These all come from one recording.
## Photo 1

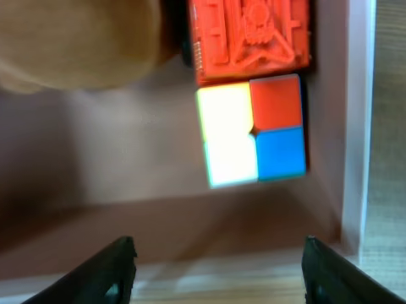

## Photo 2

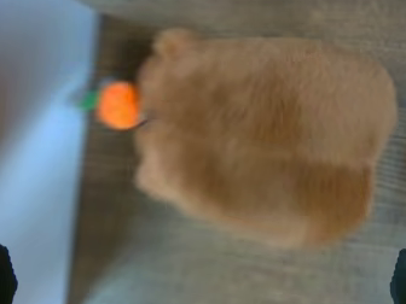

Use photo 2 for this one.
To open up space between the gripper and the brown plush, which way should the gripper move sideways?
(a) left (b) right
a
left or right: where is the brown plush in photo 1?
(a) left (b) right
a
